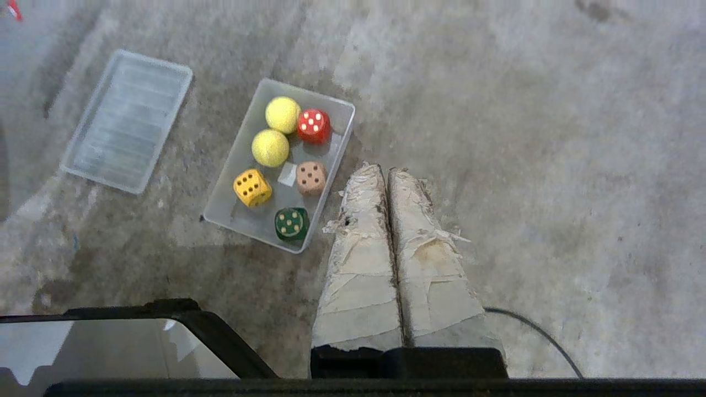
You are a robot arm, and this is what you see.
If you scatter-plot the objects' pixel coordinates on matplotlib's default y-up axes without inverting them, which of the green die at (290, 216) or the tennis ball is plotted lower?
the tennis ball
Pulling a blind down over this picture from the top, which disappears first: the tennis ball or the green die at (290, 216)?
the tennis ball
